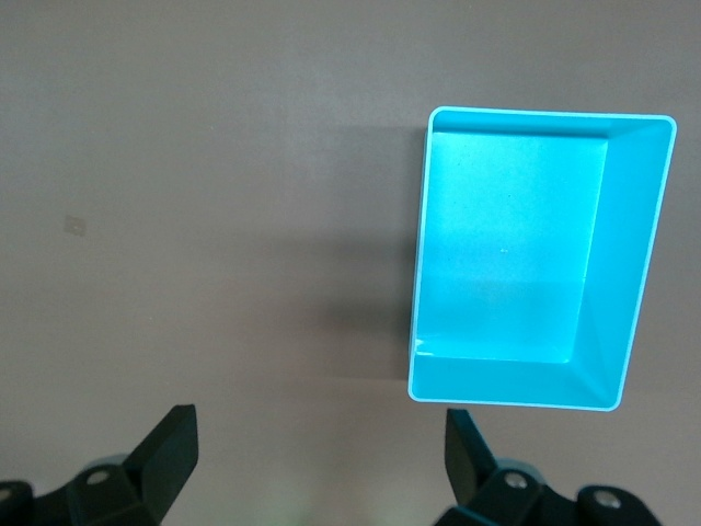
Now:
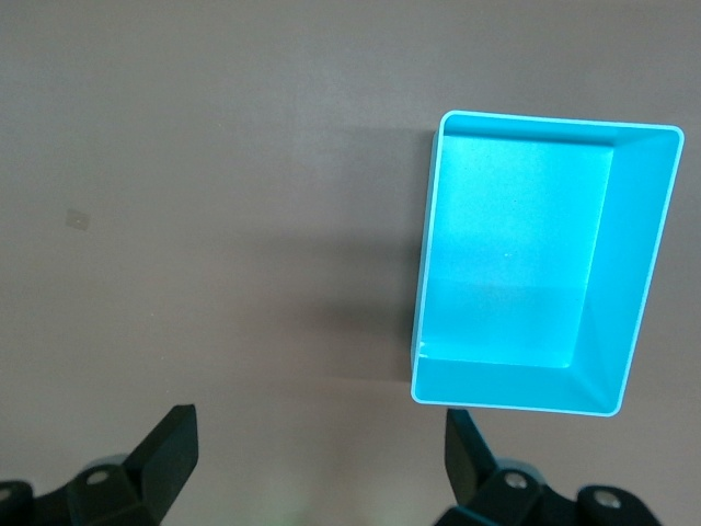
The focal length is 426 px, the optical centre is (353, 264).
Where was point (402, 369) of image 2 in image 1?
[401, 368]
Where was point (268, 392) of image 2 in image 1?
[268, 393]
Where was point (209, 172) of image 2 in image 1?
[203, 175]
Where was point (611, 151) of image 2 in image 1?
[606, 143]
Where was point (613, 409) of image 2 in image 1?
[613, 403]
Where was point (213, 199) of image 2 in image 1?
[207, 202]
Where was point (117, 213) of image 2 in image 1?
[113, 218]
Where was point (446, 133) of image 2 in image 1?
[436, 129]
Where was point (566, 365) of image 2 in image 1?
[566, 360]
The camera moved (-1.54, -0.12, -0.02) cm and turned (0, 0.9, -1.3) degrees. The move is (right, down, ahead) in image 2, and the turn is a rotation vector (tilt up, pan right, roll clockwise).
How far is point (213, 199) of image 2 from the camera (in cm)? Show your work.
Same point in image 1: (207, 202)
Lens distortion: small
Without the rotation = (207, 202) rotated by (0, -0.9, 1.3) degrees = (201, 198)
Parallax in x = 201 - 213 = -12 px
Pixels from centre = 201 - 353 = -152 px
Depth = (focal length · move right - pixels from centre · move ahead) / parallax = (426 · (-1.54) - (-152) · (-0.02)) / (-12) = (-656.04 - 3.04) / (-12) = -659.08 / (-12) = 54.9 cm
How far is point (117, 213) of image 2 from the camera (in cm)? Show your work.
Same point in image 1: (113, 218)
Lens distortion: small
Without the rotation = (113, 218) rotated by (0, -0.9, 1.3) degrees = (105, 212)
Parallax in x = 105 - 117 = -12 px
Pixels from centre = 105 - 353 = -248 px
Depth = (focal length · move right - pixels from centre · move ahead) / parallax = (426 · (-1.54) - (-248) · (-0.02)) / (-12) = (-656.04 - 4.96) / (-12) = -661 / (-12) = 55.1 cm
